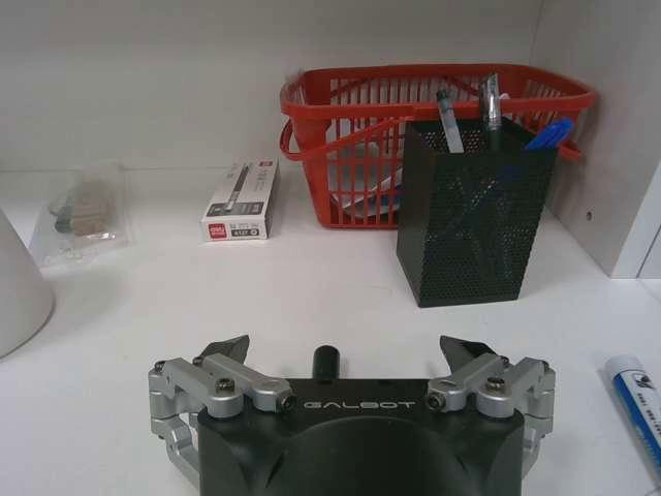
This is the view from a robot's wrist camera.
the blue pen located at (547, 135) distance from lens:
8.7in
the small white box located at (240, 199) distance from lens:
15.2in
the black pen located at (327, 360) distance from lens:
8.9in
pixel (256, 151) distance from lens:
20.0in
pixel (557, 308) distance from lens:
10.8in
